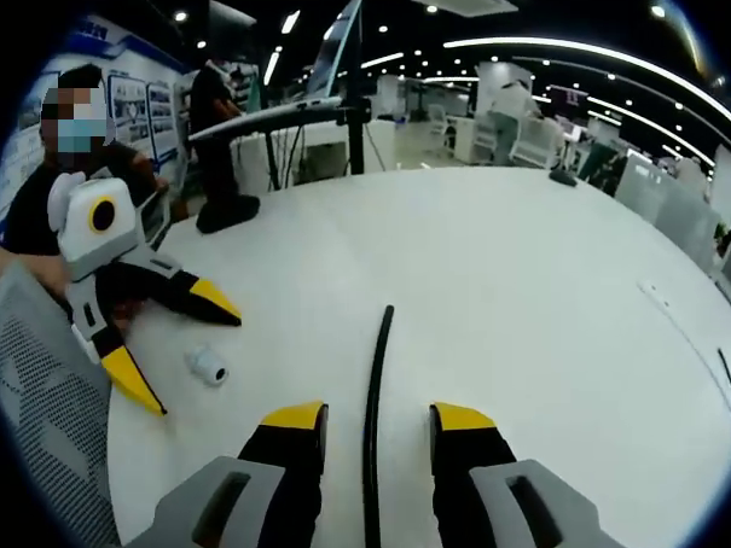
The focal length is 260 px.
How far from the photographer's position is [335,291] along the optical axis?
0.207 meters

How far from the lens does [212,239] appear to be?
289 millimetres

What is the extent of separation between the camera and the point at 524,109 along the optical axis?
7.153 ft

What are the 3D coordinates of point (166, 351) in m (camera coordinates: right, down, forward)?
(-0.161, 0.061, 0.153)

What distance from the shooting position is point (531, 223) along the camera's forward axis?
310 millimetres

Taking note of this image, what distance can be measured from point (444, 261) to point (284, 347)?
6.40 inches

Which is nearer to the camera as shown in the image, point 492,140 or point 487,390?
point 487,390

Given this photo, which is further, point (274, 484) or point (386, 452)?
point (386, 452)

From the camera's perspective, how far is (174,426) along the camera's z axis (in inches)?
4.21

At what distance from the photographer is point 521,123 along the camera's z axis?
2.215m

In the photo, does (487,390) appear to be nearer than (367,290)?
Yes

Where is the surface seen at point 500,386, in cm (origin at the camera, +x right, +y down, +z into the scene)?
(8.4, 7.0, 13.2)

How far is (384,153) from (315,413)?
1.815m

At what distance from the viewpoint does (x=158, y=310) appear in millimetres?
188

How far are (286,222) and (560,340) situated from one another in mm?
319

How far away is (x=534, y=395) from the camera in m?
0.123

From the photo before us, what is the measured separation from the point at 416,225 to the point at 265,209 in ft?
0.723
